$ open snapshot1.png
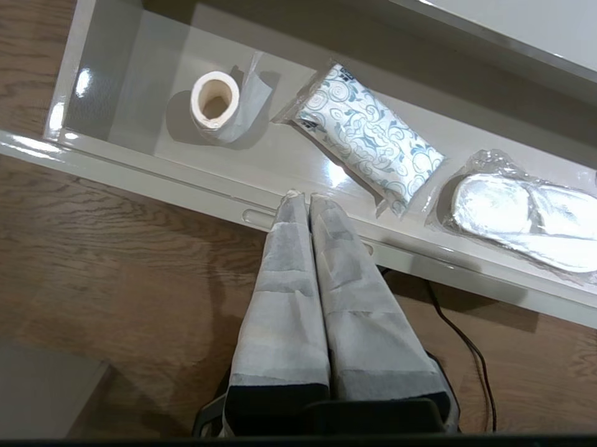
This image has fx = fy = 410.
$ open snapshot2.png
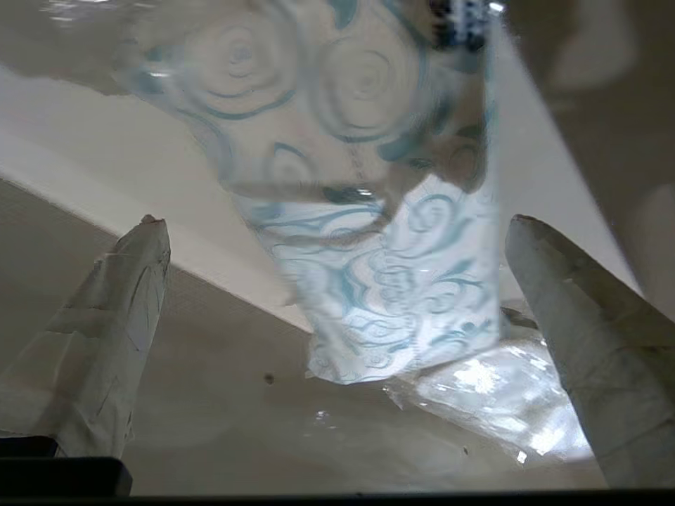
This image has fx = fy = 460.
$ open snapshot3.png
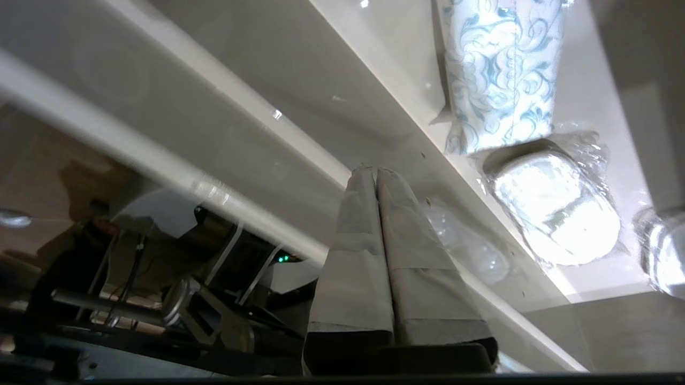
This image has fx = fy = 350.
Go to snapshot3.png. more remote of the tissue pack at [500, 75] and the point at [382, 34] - the point at [382, 34]
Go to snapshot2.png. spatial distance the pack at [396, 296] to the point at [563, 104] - 11.8 cm
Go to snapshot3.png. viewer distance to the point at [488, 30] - 26.0 cm
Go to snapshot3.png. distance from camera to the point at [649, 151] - 42.7 cm
